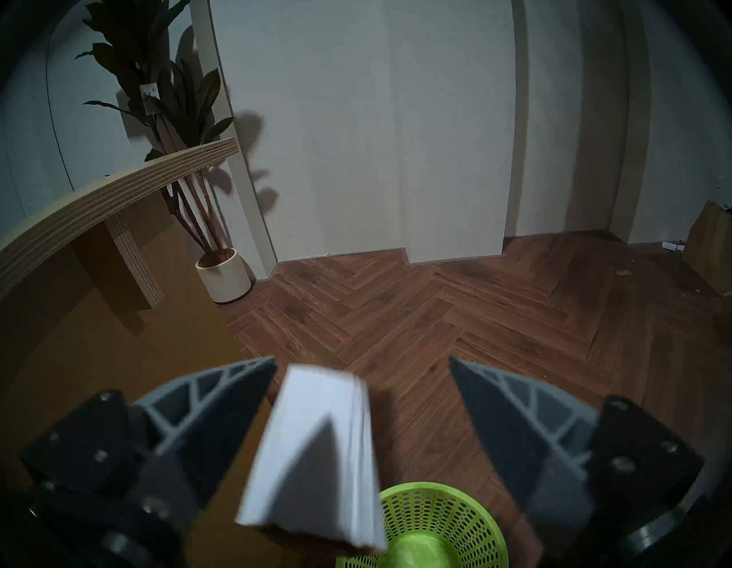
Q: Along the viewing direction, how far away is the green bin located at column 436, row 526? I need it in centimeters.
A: About 46.1 centimeters
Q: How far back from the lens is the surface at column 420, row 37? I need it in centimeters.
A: About 94.0 centimeters
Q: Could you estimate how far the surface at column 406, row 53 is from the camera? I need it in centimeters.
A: About 97.5 centimeters
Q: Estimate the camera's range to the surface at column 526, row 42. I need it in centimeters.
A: About 103.8 centimeters
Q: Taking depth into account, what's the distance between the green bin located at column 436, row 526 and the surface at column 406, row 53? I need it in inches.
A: About 57.3 inches
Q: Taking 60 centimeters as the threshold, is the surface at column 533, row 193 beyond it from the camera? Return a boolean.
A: True
